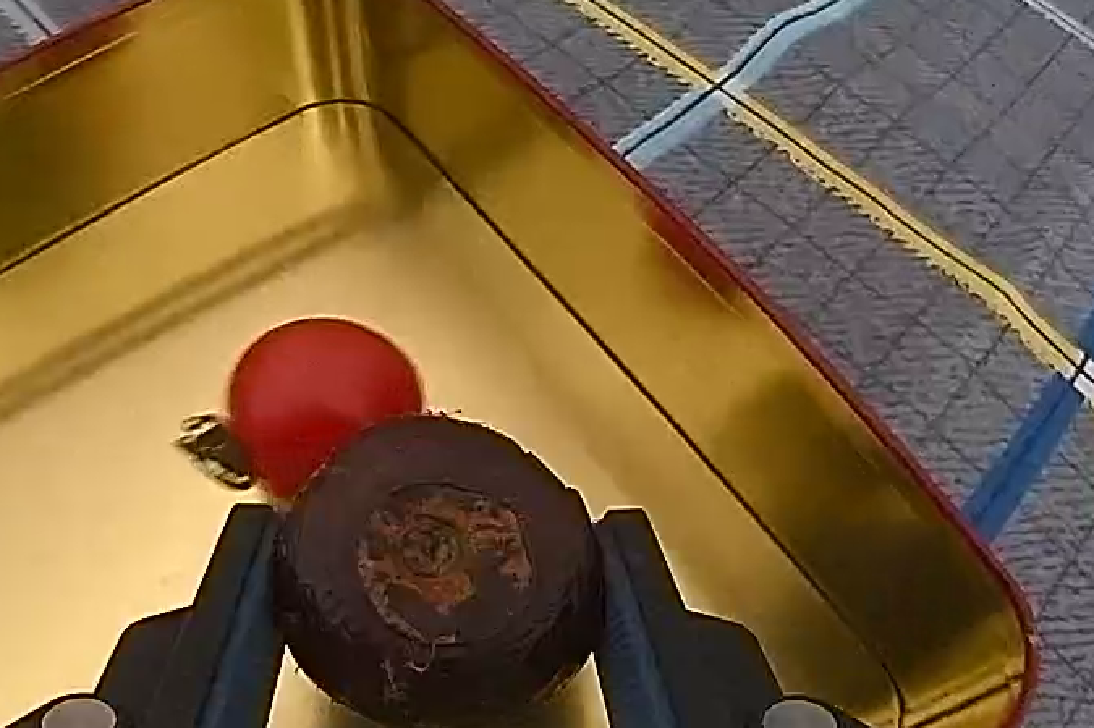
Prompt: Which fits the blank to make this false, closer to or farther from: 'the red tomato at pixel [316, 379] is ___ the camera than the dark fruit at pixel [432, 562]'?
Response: closer to

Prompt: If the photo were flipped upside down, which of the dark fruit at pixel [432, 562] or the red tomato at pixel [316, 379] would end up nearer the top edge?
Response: the dark fruit

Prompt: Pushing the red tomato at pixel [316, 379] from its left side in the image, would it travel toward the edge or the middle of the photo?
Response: the middle

